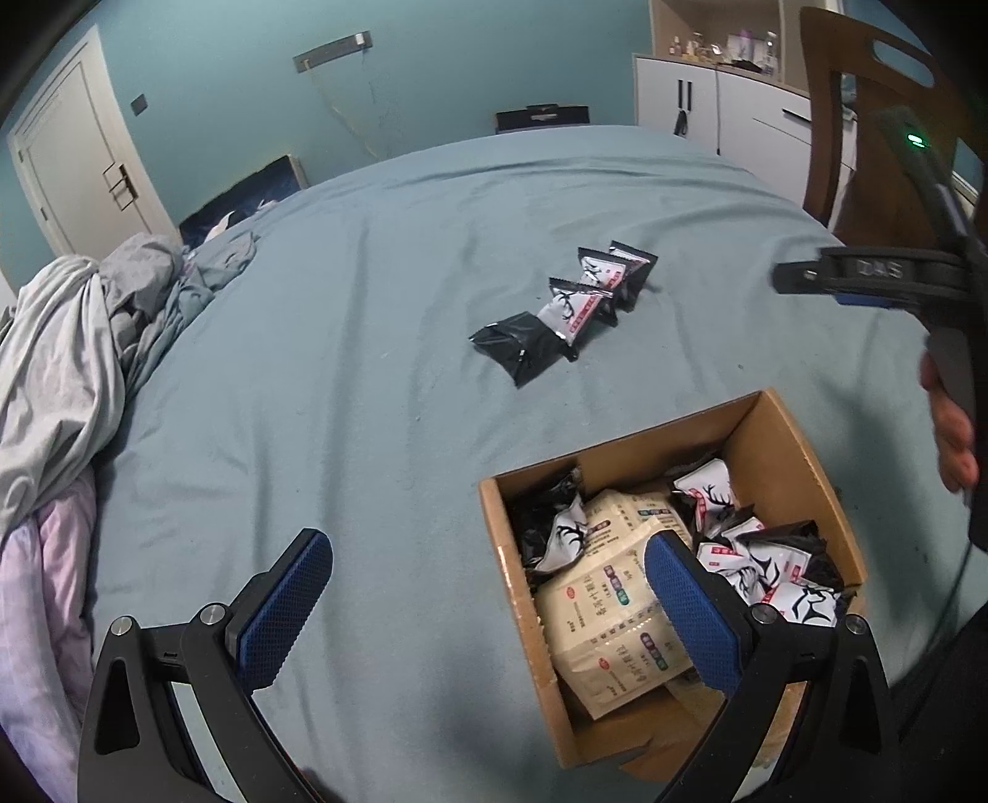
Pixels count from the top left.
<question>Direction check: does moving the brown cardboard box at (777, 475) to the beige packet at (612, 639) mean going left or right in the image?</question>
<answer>left</answer>
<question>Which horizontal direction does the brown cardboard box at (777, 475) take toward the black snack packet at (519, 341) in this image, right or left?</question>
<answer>left</answer>
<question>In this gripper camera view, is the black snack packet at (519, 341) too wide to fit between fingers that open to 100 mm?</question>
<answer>Nope.</answer>
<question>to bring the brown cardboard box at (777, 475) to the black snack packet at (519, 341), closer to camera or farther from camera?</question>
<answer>farther</answer>
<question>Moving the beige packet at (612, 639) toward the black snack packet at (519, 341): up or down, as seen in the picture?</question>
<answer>up</answer>
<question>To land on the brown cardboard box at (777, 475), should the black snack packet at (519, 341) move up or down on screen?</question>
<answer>down</answer>
